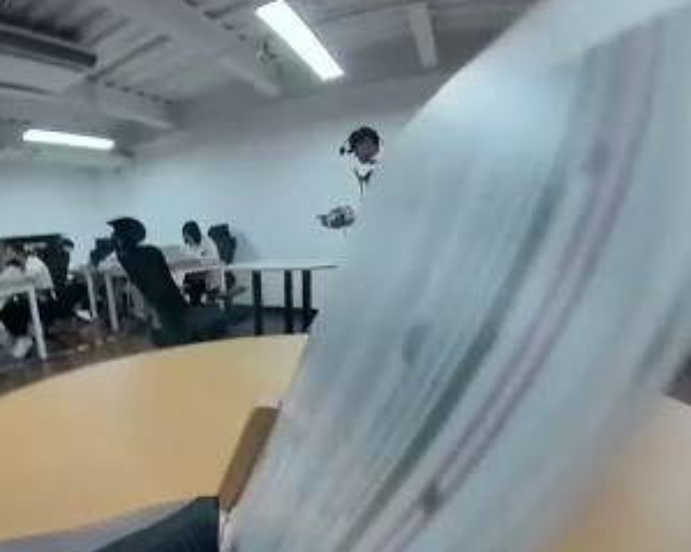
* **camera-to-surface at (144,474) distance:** 0.8 ft
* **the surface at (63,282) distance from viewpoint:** 9.3 ft
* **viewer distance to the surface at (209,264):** 11.9 ft
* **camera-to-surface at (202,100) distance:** 14.5 ft
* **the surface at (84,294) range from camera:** 13.2 ft
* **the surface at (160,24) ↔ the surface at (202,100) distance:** 7.6 ft
